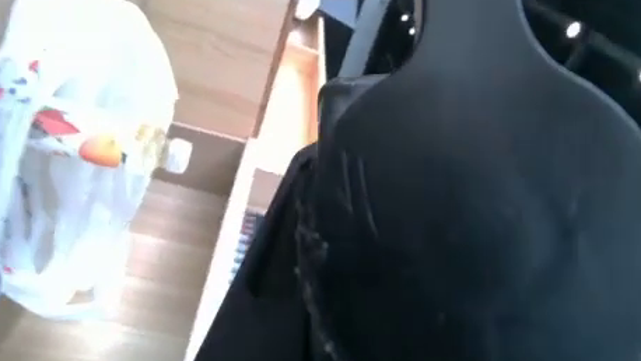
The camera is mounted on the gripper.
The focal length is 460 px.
> How much farther than the spot at x=167, y=23 is the spot at x=308, y=44 from the camera? (in cm)
131.3
> Give me the direct distance from the spot at x=53, y=284 to the spot at x=167, y=23. (in cm)
52.8
> Under 20 cm from the camera, the spot at x=140, y=164? True or false?
false
> How far away does the spot at x=42, y=284 sit from the point where this was shot? (in cm)
56.9
> Estimate the real-world distance between the spot at x=308, y=44 and the spot at x=81, y=195. (in cm)
173.5
> What's the depth of the spot at x=53, y=284 in this frame? (in cm)
58.8
> Need depth of the spot at x=237, y=70 from the camera. (in cm)
94.3
> What's the depth to the spot at x=81, y=195? (in cm)
62.9
